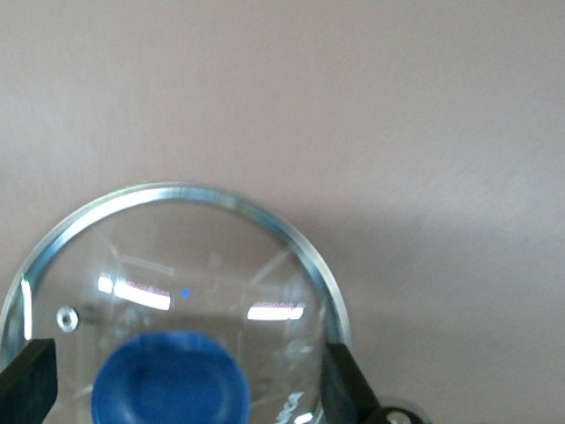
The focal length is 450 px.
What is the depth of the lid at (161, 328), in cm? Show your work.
Actual span ≈ 17.5 cm
Edge pixels: (0, 328), (348, 328)
Span in pixels = 348 - 0 = 348 px
Depth = focal length × actual span / span in pixels = 450 × 17.5 / 348 = 22.6 cm
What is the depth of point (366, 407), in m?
0.115
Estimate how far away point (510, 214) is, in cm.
23.4
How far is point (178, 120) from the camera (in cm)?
22.5
